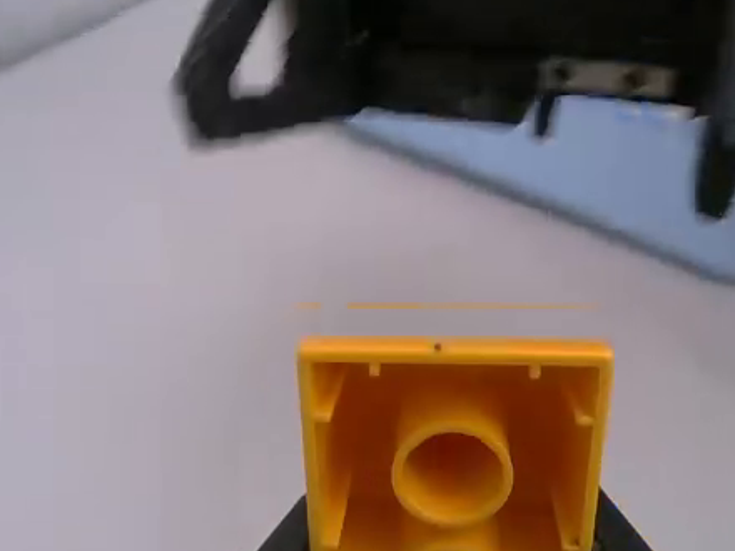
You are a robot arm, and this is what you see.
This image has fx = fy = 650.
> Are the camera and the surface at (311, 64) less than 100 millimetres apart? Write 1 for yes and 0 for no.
0
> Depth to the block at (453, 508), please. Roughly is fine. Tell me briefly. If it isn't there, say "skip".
Close to 70 millimetres.
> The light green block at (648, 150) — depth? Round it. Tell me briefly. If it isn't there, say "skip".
skip
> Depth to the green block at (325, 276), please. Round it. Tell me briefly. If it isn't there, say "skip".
skip
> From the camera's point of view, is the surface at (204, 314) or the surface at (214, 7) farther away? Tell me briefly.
The surface at (204, 314) is deeper.
